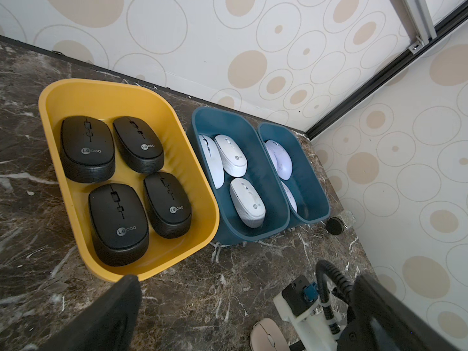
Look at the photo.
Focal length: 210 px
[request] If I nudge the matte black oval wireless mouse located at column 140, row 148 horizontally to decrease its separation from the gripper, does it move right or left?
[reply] right
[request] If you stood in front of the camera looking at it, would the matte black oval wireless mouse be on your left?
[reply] no
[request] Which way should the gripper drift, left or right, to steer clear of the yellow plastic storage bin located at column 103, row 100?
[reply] right
